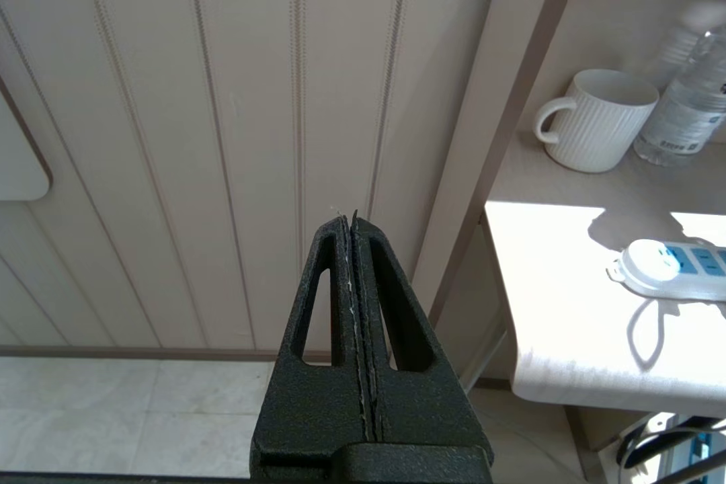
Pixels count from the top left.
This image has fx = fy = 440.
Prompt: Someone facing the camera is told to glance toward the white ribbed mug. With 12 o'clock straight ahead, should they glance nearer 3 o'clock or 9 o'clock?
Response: 9 o'clock

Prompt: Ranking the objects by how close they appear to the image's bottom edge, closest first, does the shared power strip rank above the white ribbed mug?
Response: yes

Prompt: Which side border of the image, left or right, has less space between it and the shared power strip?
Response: right

